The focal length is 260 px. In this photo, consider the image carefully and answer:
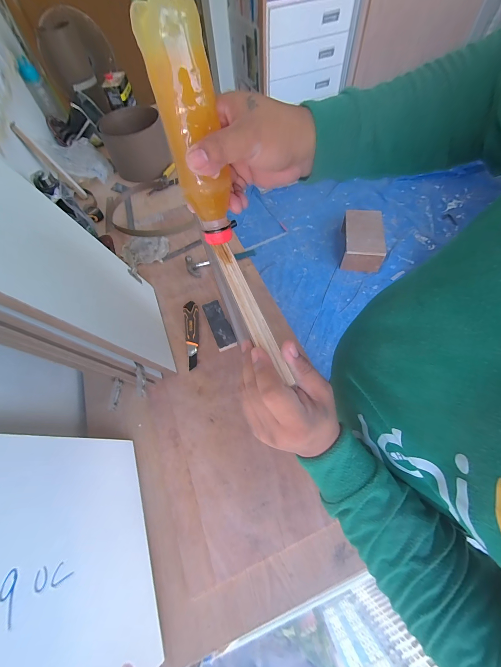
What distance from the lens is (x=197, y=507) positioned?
57.6cm

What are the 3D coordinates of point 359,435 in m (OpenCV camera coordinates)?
(0.127, 0.120, 0.307)

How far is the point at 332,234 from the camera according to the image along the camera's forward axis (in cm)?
189.3

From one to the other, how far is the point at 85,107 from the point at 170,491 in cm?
179.1

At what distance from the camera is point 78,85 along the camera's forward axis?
53.33 inches

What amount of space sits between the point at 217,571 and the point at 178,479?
0.188 meters

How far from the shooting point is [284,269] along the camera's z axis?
5.721 feet

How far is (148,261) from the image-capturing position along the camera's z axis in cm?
96.6

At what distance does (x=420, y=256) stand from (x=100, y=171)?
6.117ft

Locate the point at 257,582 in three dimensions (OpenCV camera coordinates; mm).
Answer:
(13, 488, 514)

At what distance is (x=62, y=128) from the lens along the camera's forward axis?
1343mm

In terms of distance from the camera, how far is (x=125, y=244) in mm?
1008

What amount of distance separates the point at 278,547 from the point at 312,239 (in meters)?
1.809

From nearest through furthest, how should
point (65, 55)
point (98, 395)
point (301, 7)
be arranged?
point (98, 395) < point (65, 55) < point (301, 7)

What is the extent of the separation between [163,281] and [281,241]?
1217mm

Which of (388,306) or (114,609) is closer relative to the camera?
(388,306)

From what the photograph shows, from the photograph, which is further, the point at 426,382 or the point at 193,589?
the point at 193,589

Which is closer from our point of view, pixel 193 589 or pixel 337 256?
pixel 193 589

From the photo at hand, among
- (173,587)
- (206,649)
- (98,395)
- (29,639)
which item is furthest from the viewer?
(98,395)

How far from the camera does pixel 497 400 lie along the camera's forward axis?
0.168 metres

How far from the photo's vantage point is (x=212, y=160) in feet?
0.737

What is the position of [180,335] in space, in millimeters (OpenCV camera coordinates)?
(-216, 6, 805)

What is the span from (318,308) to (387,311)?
4.302 feet
